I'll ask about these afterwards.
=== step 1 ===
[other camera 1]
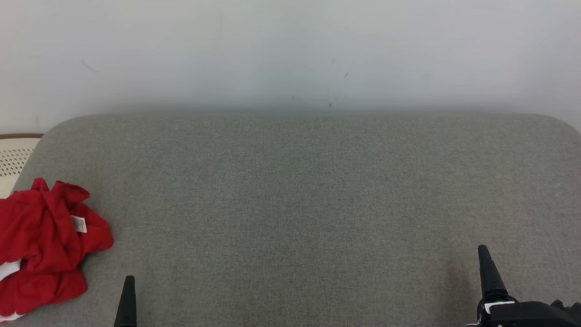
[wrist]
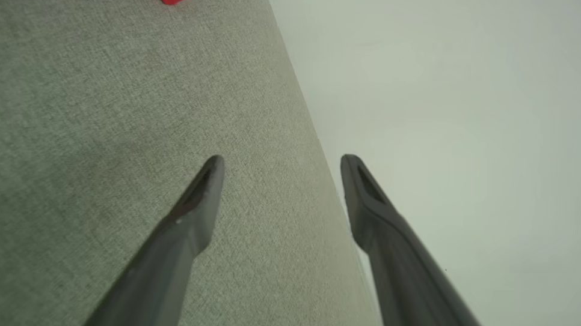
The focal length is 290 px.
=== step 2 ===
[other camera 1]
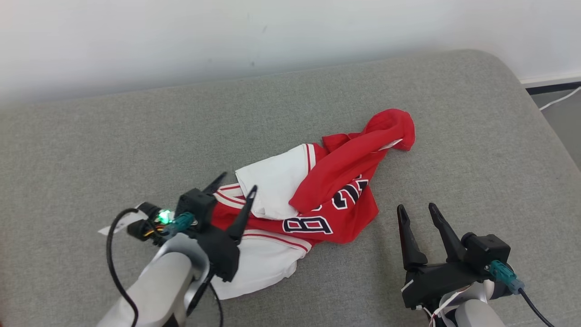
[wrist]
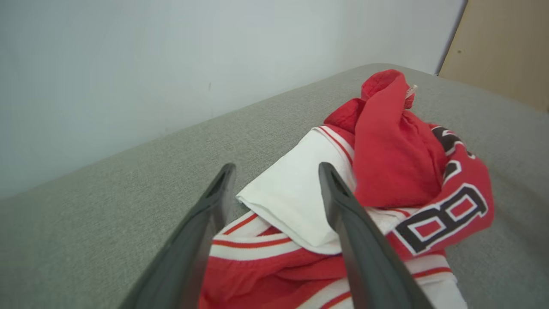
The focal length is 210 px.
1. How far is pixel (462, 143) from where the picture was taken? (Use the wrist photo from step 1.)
I'd say 0.631 metres.
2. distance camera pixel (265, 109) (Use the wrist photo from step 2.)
Maybe 0.347 metres.
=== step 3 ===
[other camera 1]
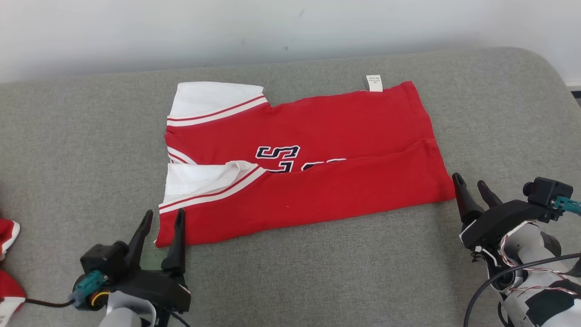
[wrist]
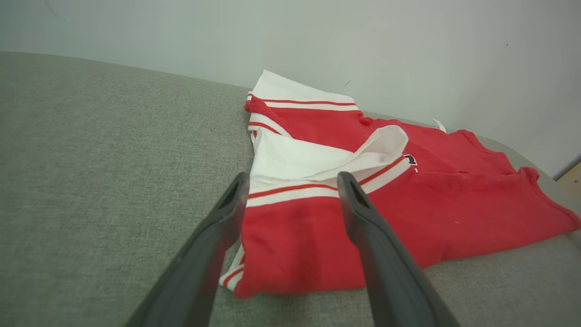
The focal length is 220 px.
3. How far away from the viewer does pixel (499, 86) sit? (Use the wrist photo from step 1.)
0.563 metres.
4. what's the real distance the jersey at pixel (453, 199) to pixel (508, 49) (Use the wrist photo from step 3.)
Roughly 0.593 metres in a straight line.
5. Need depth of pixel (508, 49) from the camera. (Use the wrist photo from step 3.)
Roughly 0.522 metres.
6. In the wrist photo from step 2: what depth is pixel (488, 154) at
Looks like 0.255 metres.
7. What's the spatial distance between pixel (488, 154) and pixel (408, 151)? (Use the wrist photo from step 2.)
Approximately 0.193 metres.
